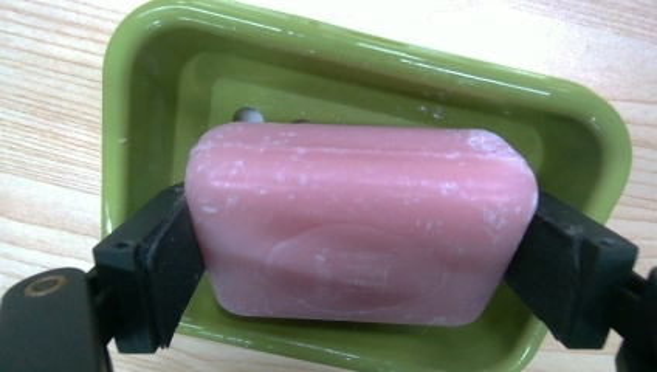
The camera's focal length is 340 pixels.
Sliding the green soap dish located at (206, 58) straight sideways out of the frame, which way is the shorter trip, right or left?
left
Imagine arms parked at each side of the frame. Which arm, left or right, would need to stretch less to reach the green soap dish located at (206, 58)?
left
